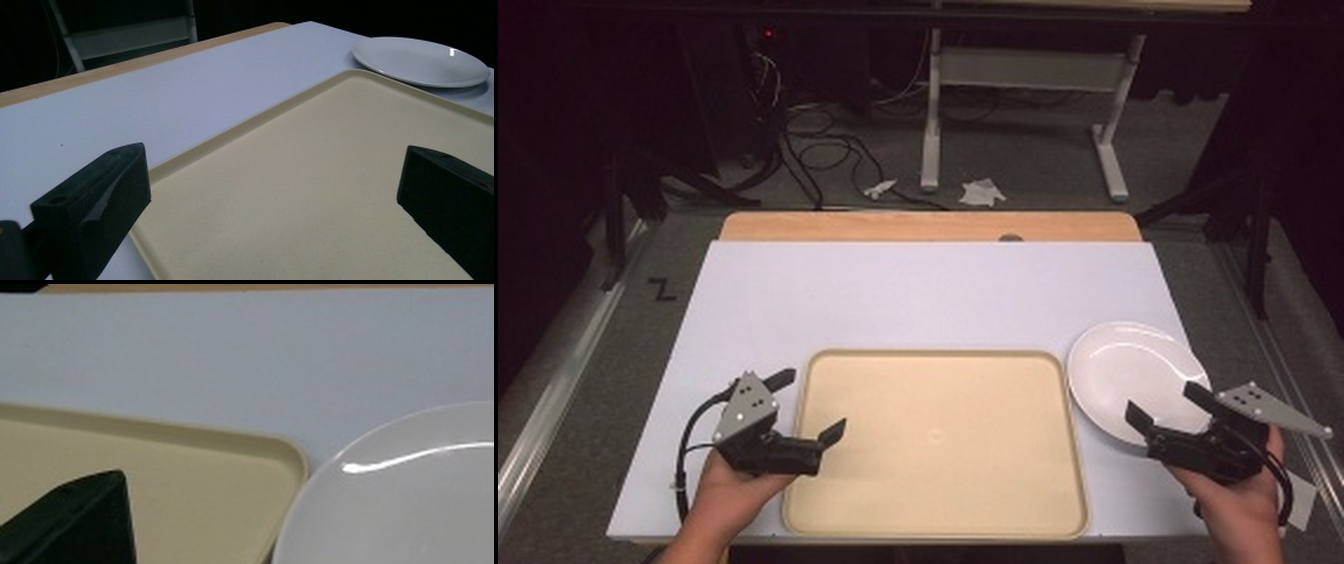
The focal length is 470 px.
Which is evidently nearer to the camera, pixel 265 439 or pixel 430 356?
pixel 265 439

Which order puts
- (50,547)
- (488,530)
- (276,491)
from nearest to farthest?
1. (50,547)
2. (488,530)
3. (276,491)

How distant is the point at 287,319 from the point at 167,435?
17.7cm

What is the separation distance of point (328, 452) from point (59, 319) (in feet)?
1.370

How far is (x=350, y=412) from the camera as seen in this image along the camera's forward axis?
30.7 centimetres

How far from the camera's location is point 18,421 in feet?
1.344

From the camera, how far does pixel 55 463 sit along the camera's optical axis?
348mm

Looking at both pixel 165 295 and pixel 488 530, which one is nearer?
pixel 488 530

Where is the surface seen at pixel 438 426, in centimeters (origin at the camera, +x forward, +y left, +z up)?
(24.8, -10.6, -0.1)

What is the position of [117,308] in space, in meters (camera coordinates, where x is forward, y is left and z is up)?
(0.564, 0.139, 0.126)

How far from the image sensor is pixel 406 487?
231mm

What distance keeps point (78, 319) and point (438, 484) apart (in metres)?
0.464

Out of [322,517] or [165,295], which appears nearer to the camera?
[322,517]

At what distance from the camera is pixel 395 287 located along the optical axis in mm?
482

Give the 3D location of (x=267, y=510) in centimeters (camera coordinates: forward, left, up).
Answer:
(25.1, -1.1, -4.6)

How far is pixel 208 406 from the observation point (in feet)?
1.174

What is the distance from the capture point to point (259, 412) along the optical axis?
334 mm

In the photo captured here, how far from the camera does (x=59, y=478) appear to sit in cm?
33.1

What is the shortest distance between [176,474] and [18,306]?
1.521 feet

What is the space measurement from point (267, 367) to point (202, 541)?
0.572 ft

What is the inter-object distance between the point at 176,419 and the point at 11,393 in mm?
189

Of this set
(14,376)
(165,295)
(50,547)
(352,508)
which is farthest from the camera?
(165,295)

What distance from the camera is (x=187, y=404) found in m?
0.368
